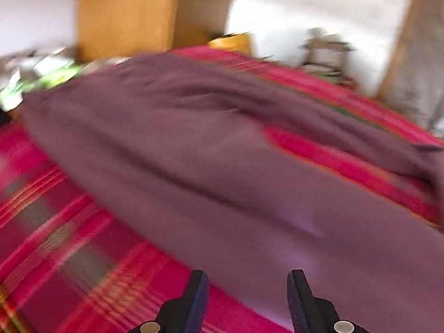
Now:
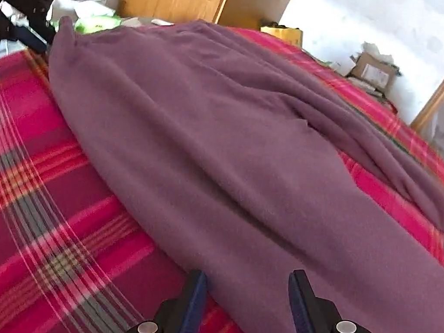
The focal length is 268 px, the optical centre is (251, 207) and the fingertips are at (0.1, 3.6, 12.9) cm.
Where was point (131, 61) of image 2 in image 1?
[87, 101]
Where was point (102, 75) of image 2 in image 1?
[66, 118]
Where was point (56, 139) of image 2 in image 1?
[42, 168]
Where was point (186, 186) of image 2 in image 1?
[144, 180]
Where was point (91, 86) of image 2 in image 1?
[61, 127]
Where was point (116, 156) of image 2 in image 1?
[85, 168]
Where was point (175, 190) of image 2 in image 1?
[137, 184]
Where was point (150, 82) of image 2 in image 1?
[104, 114]
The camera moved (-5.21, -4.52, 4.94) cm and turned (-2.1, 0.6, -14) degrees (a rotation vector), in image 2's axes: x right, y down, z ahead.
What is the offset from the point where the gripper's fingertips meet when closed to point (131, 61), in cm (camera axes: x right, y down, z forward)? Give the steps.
Same point in image 1: (87, 101)
Lens distortion: too large to triangulate
Depth ≈ 21.8 cm
Right of the camera ≈ -11.8 cm
Down from the camera ≈ -14.5 cm
Offset = (right, down, depth) - fingertips = (-11.8, -14.5, 21.8) - (0.1, 3.6, 12.9) = (-11.9, -18.1, 8.9) cm
Would closing now pinch that exact spot? no
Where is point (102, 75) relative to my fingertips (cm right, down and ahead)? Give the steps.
Same point in image 1: (66, 118)
Lens distortion: too large to triangulate
Depth ≈ 18.8 cm
Right of the camera ≈ -13.1 cm
Down from the camera ≈ -11.7 cm
Offset = (right, down, depth) - fingertips = (-13.1, -11.7, 18.8) - (0.1, 3.6, 12.9) = (-13.2, -15.3, 5.9) cm
Would closing now pinch that exact spot? no
